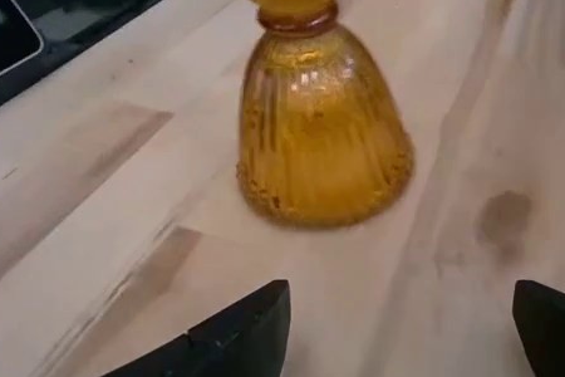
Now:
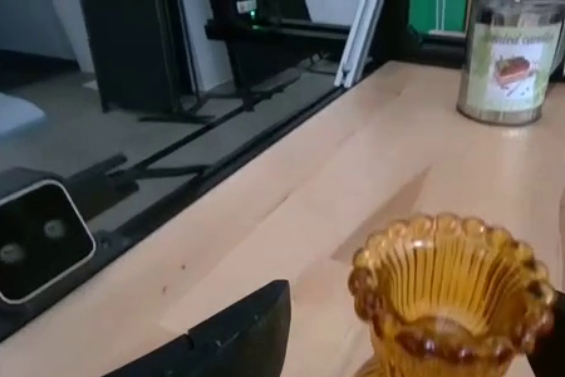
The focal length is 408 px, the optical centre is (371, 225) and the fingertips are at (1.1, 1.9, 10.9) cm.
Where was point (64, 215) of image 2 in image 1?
[2, 5]
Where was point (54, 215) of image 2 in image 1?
out of view
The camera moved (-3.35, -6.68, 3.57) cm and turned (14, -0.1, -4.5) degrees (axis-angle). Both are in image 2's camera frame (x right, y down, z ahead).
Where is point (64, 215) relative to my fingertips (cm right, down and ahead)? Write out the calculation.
Same point in image 1: (2, 5)
Lens distortion: small
Without the rotation = (2, 5) rotated by (-14, 0.1, 4.5) degrees = (52, 96)
Shift in y = 96 - 215 = -119 px
Pixels from centre = 96 - 225 = -129 px
Depth = (focal length · move down - pixels from centre · move ahead) / shift = (408 · (-6.68) - (-129) · 3.57) / (-119) = (-2725.44 - (-460.53)) / (-119) = -2264.91 / (-119) = 19.0 cm
Right of the camera ≈ -14.5 cm
Down from the camera ≈ -0.5 cm
From the fingertips = (right, down, depth) - fingertips = (-14.5, -0.5, 19.0) - (1.1, 1.9, 10.9) = (-15.6, -2.4, 8.1) cm
Between the fingers? no
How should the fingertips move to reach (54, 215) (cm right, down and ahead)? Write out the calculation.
Same point in image 1: out of view, so can't triangulate
Estimated depth ≈ 18.0 cm
Right of the camera ≈ -14.2 cm
Down from the camera ≈ -0.4 cm
From the fingertips = (right, down, depth) - fingertips = (-14.2, -0.4, 18.0) - (1.1, 1.9, 10.9) = (-15.3, -2.3, 7.1) cm
Between the fingers? no
